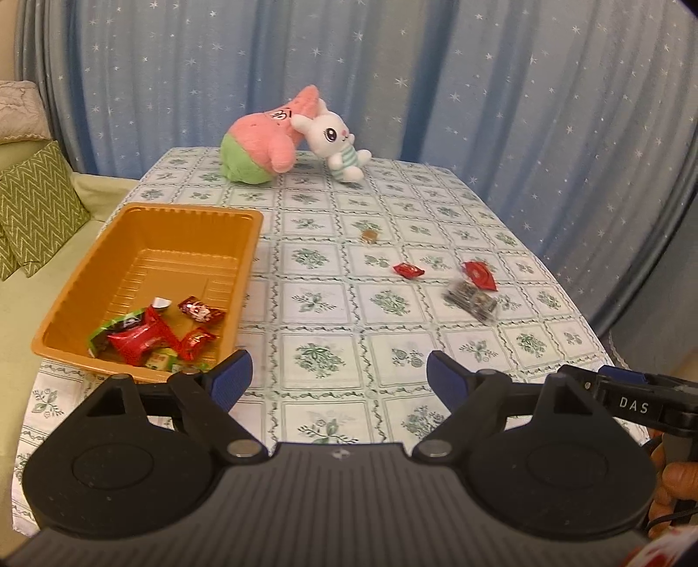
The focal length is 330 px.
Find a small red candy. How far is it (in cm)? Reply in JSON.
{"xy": [408, 271], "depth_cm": 47.2}
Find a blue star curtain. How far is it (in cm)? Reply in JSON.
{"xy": [480, 87], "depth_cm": 75.8}
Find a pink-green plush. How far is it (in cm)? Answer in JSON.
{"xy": [261, 139], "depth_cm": 55.8}
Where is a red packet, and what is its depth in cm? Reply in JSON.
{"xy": [480, 274], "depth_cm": 49.1}
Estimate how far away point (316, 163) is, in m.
0.769
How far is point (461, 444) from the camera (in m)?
0.061
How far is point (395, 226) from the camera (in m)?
0.582
